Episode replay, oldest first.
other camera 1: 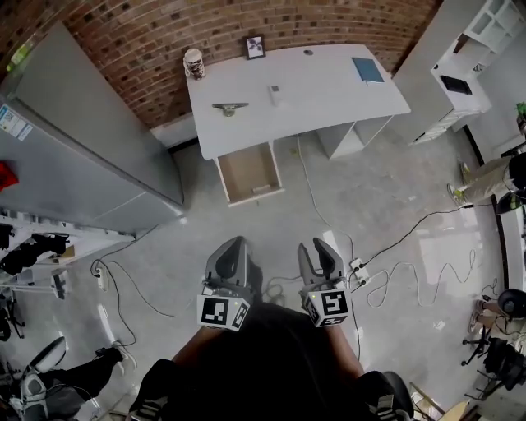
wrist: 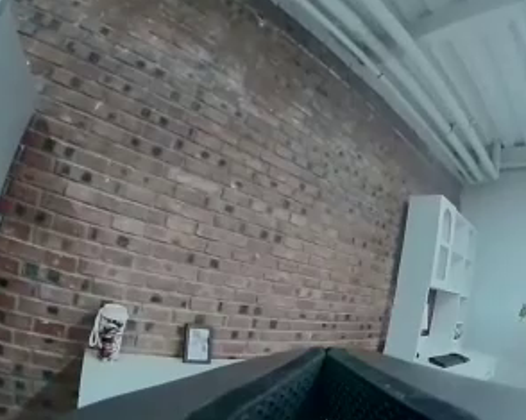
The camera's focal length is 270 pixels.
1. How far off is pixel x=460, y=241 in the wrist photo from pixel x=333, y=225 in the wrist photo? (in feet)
4
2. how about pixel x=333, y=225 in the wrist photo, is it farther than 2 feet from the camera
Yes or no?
yes
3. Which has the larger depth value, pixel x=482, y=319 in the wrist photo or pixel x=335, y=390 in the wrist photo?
pixel x=482, y=319 in the wrist photo
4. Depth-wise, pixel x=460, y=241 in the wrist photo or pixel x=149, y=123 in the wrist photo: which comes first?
pixel x=149, y=123 in the wrist photo
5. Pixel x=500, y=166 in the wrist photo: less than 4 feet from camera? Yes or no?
no
